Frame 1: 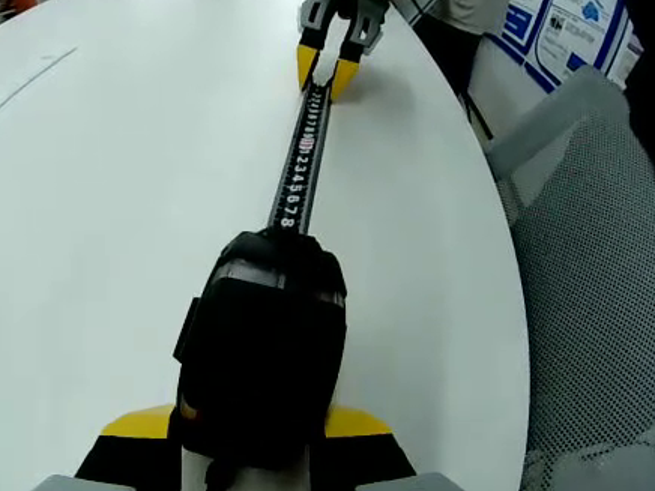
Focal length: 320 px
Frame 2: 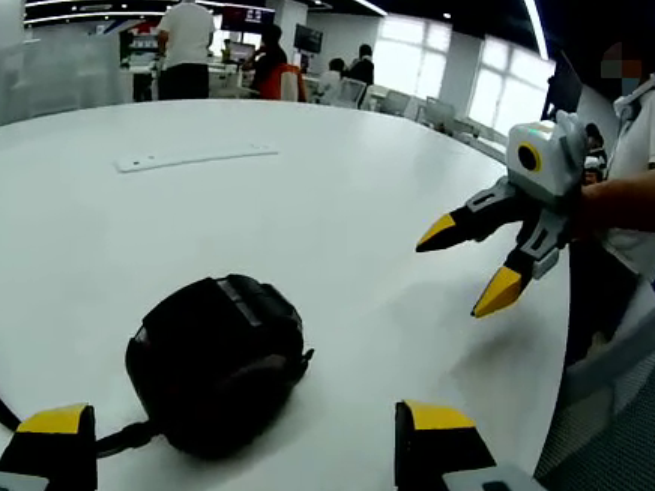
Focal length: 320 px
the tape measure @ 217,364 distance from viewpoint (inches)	4.3
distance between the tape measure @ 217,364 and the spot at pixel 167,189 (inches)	12.5
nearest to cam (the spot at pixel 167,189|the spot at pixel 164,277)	spot at pixel 164,277
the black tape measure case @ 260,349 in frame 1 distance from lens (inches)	3.2
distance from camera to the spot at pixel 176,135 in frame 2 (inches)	22.0
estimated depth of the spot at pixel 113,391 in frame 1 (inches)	4.8
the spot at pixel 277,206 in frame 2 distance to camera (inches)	15.1
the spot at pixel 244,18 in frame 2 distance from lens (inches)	172.7
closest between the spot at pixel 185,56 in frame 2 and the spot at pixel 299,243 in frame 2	spot at pixel 299,243 in frame 2
